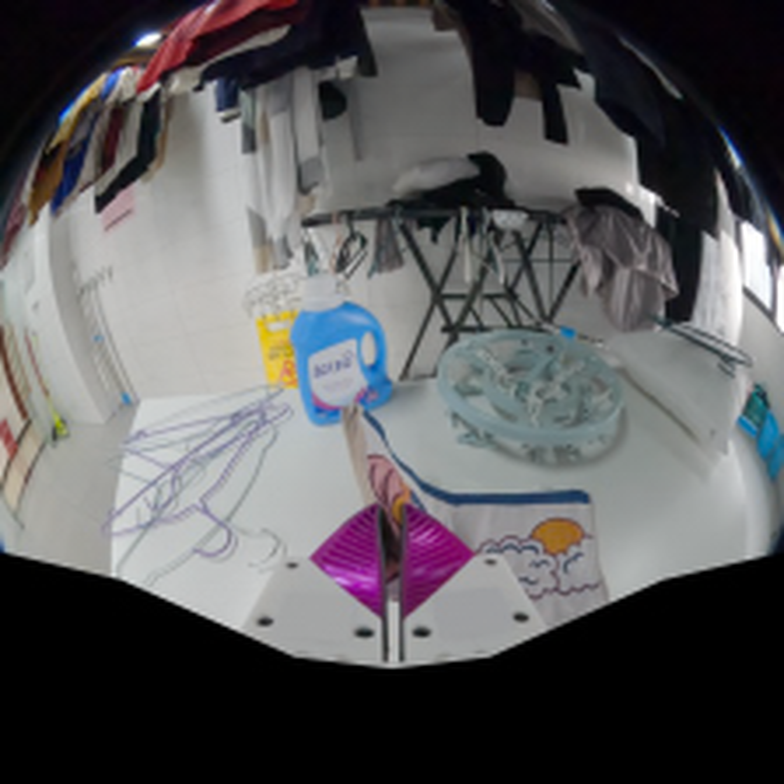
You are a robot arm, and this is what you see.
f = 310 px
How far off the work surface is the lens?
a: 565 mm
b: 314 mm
b: 314 mm
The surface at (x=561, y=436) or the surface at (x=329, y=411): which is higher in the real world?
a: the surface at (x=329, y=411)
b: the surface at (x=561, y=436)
b: the surface at (x=561, y=436)
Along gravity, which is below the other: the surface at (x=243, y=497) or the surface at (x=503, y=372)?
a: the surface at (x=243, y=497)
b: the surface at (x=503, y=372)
a: the surface at (x=243, y=497)
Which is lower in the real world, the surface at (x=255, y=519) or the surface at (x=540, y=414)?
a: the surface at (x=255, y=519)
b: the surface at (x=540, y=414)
a: the surface at (x=255, y=519)
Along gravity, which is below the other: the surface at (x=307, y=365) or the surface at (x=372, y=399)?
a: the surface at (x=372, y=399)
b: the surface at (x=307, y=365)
a: the surface at (x=372, y=399)
